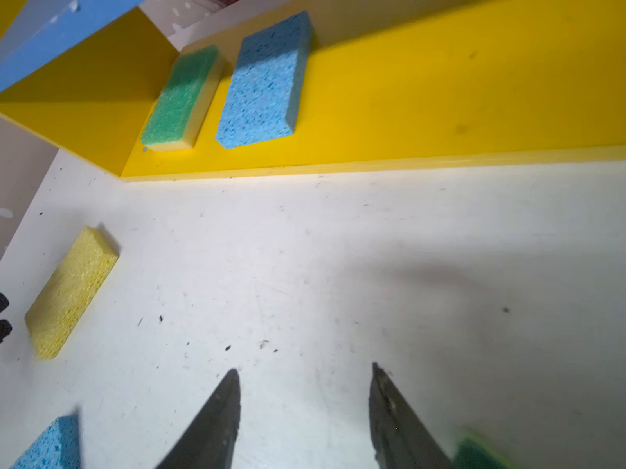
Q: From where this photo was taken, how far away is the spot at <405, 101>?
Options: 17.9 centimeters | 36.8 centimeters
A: 17.9 centimeters
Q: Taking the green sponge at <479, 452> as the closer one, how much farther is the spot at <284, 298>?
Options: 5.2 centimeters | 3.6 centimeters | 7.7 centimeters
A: 7.7 centimeters
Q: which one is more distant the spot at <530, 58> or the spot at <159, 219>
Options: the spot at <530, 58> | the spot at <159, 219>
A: the spot at <159, 219>
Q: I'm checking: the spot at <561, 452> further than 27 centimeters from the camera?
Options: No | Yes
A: No
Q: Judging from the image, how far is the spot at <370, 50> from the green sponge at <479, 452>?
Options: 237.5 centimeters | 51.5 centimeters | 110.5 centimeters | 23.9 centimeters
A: 23.9 centimeters
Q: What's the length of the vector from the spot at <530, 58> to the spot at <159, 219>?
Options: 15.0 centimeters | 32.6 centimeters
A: 32.6 centimeters
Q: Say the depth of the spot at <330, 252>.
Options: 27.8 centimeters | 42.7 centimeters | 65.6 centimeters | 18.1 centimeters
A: 18.1 centimeters
